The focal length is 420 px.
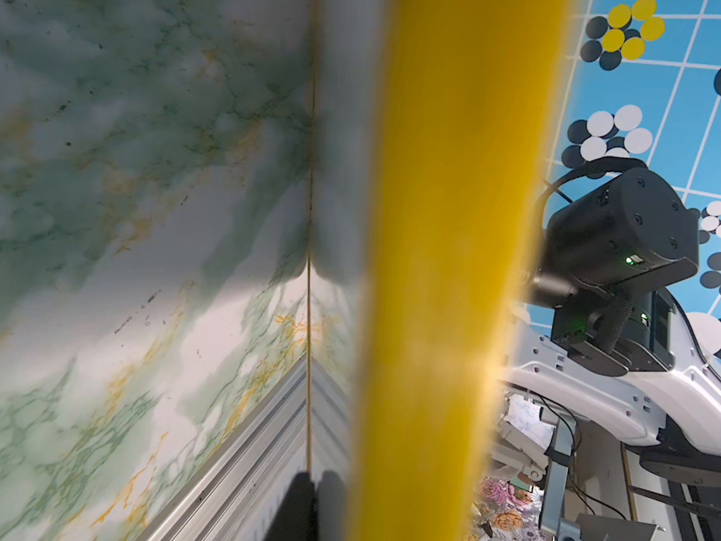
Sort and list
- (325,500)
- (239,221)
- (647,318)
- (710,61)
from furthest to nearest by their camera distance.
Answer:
(710,61), (647,318), (239,221), (325,500)

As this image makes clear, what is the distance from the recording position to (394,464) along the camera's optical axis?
45 millimetres

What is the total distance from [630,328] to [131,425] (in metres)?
0.32

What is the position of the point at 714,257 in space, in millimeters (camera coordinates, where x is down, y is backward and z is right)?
(-19, -657, 537)

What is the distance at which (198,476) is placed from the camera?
266 millimetres

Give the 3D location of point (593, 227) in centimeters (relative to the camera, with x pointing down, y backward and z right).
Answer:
(-2.6, -26.5, 14.4)

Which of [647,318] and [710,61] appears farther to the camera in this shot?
[710,61]

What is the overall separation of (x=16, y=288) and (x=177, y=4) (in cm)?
12.5

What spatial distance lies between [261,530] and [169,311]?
0.24 meters

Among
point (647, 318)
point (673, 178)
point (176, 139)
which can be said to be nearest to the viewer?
point (176, 139)

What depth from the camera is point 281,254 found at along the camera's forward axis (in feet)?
0.99

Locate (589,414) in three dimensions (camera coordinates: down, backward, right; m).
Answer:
(0.140, -0.450, 0.238)

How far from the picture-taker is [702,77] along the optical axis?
58.6 centimetres

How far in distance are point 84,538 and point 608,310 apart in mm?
330

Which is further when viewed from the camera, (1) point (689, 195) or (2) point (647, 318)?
(1) point (689, 195)

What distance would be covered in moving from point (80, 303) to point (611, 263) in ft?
0.93

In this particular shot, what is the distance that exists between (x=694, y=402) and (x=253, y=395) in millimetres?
351

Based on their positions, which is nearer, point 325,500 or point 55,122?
point 325,500

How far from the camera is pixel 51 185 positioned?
14.3 cm

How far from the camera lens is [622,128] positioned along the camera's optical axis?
2.104ft

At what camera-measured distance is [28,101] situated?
13.0 cm

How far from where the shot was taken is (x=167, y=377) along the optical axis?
21.7 cm

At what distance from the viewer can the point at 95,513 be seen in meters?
0.19
